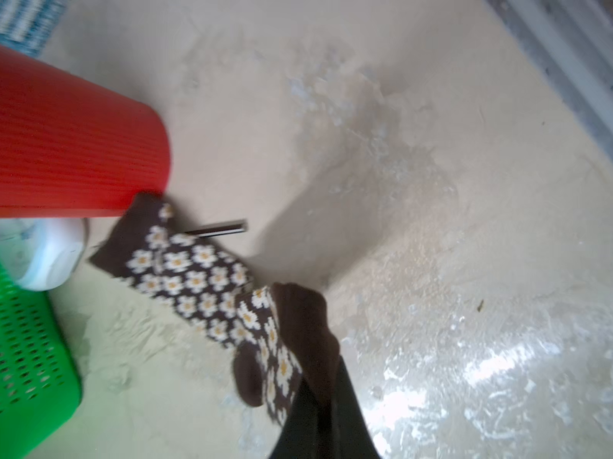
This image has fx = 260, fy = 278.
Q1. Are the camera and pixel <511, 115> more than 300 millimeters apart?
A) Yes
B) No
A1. B) No

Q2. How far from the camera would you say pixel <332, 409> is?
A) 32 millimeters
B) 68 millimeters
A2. B) 68 millimeters

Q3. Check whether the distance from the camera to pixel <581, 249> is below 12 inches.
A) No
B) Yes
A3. B) Yes

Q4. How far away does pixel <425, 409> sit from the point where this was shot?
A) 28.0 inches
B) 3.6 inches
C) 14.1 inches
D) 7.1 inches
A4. D) 7.1 inches

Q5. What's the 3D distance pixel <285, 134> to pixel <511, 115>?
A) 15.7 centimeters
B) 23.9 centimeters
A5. A) 15.7 centimeters

